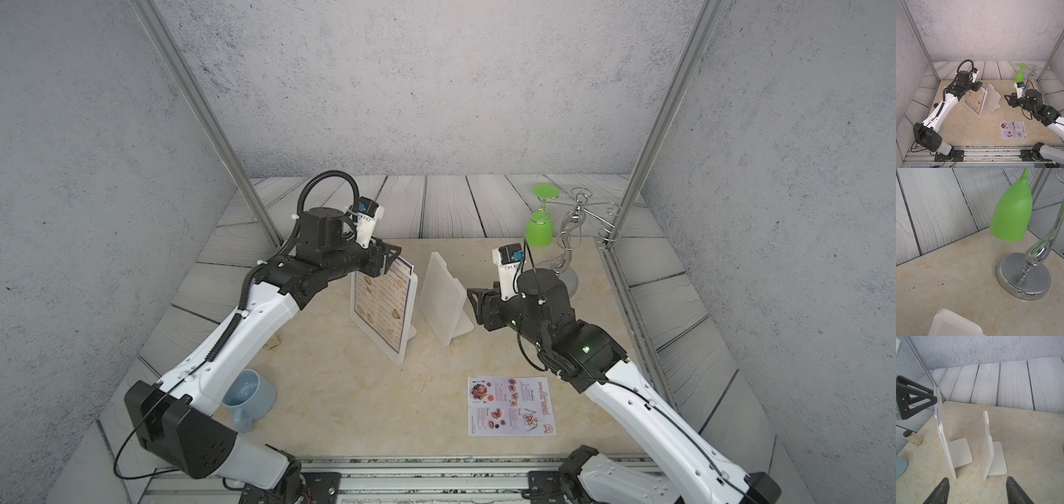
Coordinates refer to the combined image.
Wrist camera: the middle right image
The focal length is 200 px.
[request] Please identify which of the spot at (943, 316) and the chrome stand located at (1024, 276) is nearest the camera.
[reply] the spot at (943, 316)
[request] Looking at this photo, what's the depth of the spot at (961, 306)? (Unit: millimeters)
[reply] 491 mm
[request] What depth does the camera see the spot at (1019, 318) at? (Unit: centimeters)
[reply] 52.3 cm
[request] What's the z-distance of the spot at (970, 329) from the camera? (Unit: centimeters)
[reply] 23.0 cm
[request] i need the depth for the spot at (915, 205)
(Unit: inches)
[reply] 18.8 in
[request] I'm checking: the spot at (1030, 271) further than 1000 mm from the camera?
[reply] nope
